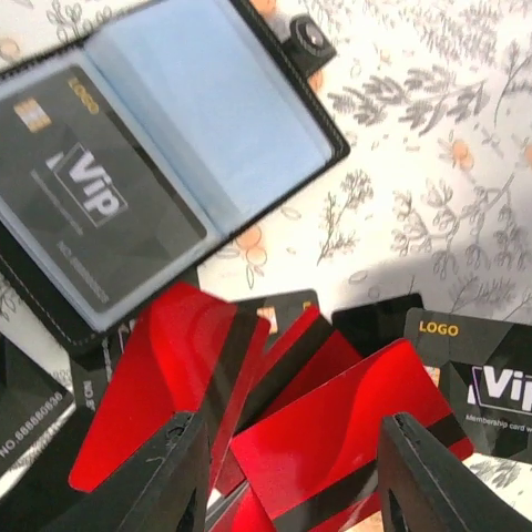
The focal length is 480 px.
Input: Sliding the red cards at (170, 377) straight sideways out of the frame, which way is the shorter trip, right or left?
(A) left
(B) right
Output: (A)
Input: If the robot collected items in top-down order as shown in the photo, which of the free sleeve at (225, 122) or the red cards at (170, 377) would be collected earlier?
(A) the free sleeve
(B) the red cards
Output: (A)
